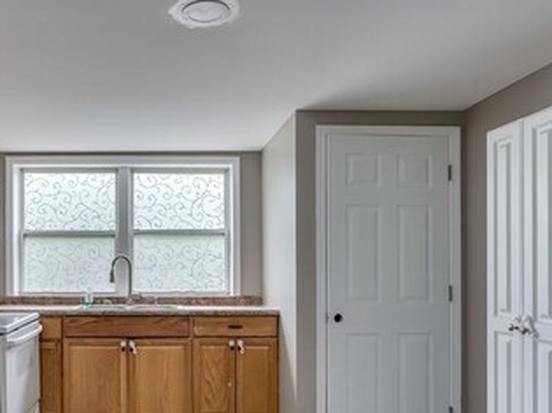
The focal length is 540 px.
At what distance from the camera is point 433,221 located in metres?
3.54

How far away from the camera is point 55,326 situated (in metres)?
3.52

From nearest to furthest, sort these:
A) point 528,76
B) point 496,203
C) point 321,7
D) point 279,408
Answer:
point 321,7, point 496,203, point 528,76, point 279,408

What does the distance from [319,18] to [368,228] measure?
5.24ft

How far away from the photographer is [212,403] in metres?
3.68

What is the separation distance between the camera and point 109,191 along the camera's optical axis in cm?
425

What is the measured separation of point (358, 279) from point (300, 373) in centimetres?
67

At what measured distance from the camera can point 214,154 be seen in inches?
174

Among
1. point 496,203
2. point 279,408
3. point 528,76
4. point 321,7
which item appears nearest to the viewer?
point 321,7

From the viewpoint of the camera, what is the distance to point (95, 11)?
1.89 m

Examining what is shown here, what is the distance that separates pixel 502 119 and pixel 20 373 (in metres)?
3.05

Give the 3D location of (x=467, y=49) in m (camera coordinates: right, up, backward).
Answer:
(0.78, 0.66, -2.61)

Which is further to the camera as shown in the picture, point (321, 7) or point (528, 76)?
point (528, 76)

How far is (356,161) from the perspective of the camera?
3466 mm

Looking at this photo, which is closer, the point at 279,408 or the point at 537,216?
the point at 537,216

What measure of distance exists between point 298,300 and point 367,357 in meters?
0.54

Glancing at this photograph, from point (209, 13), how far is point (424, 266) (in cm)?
216

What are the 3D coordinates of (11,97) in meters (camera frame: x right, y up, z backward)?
(-1.42, 0.60, -2.75)

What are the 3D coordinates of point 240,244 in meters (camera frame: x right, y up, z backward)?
(-0.30, -0.31, -4.39)

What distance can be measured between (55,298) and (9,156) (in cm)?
120

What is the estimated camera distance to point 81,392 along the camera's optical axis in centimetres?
351

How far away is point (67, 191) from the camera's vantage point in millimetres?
4187
